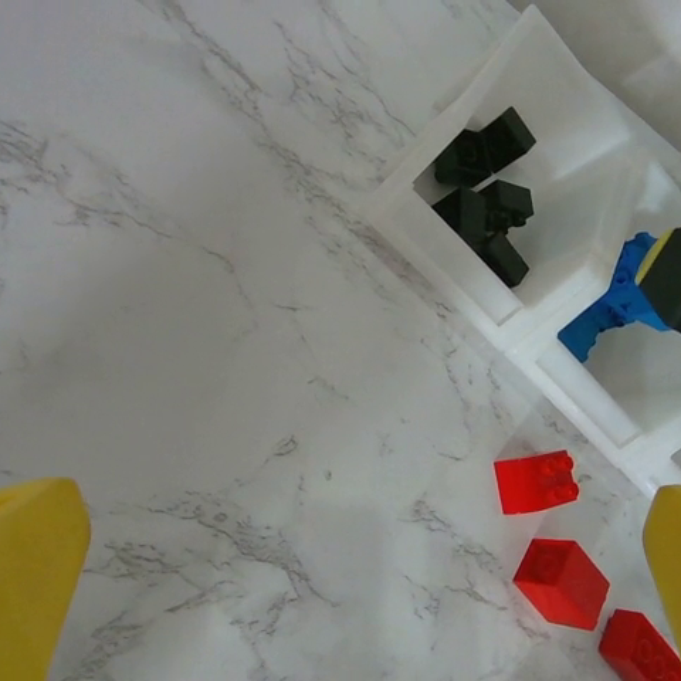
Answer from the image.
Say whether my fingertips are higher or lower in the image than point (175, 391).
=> Lower.
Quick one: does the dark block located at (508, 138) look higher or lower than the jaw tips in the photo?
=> Higher.
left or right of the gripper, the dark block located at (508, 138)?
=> right
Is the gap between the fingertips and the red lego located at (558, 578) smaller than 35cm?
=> yes
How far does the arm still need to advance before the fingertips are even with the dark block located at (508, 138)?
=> 334mm.
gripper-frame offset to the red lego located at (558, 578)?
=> Right by 106mm; down by 193mm; forward by 133mm.
